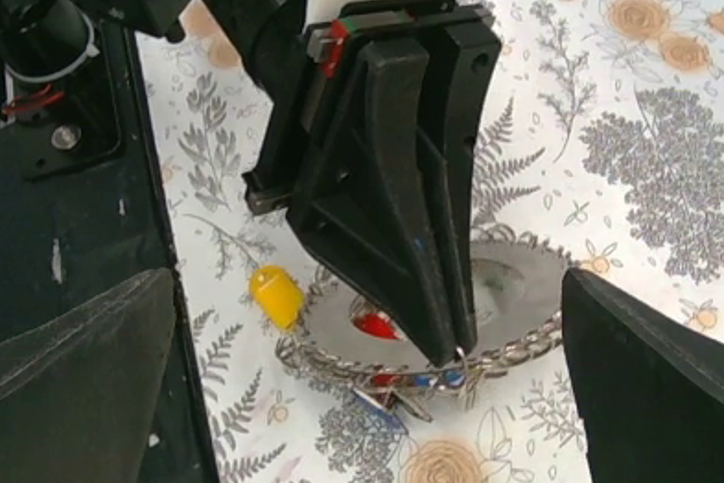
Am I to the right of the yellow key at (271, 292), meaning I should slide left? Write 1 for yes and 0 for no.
1
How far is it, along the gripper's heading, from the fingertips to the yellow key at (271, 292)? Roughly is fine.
5 in
